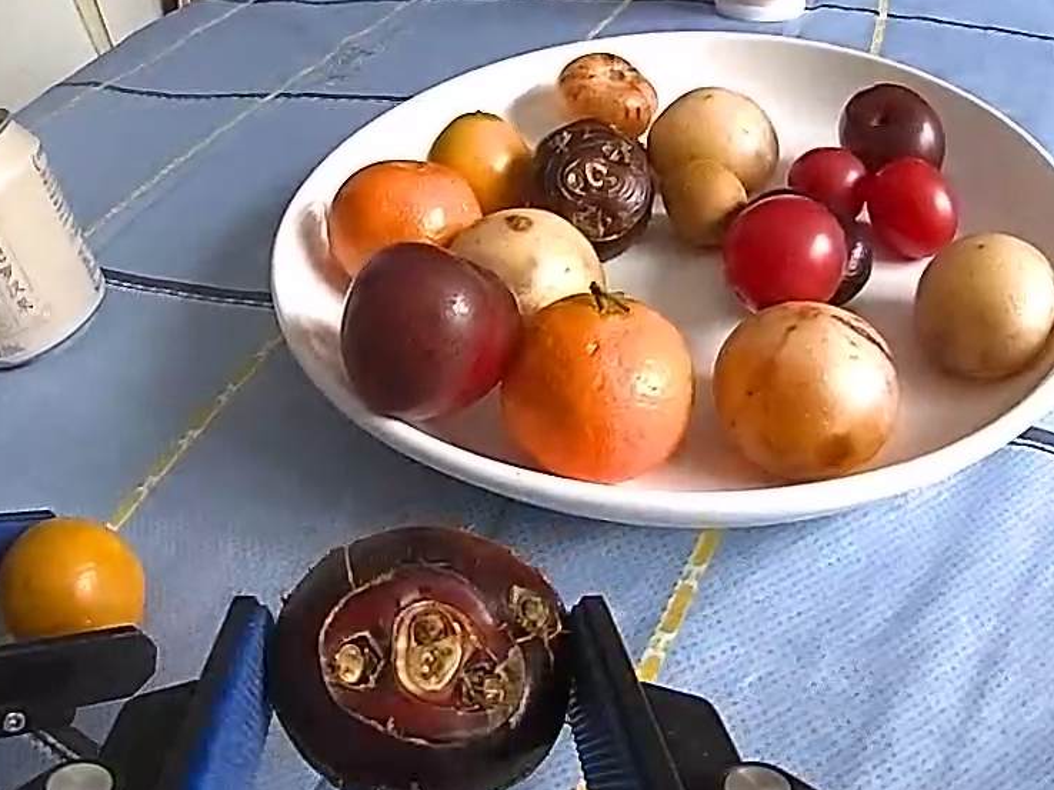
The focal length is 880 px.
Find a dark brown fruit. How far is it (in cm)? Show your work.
Position in the image: (413, 665)
Endpoints: (267, 672), (569, 672)
Apparent size = 569 - 267 = 302 px
Real size ≈ 3.8 cm
Distance from the camera = focal length × real size / apparent size = 880 × 3.8 / 302 = 11.1 cm
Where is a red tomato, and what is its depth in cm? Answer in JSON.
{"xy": [786, 246], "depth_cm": 20.2}
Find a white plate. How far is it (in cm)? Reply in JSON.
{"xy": [1007, 182], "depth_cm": 23.7}
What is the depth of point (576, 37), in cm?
45.7
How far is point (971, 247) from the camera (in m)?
0.196
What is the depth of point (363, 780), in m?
0.102
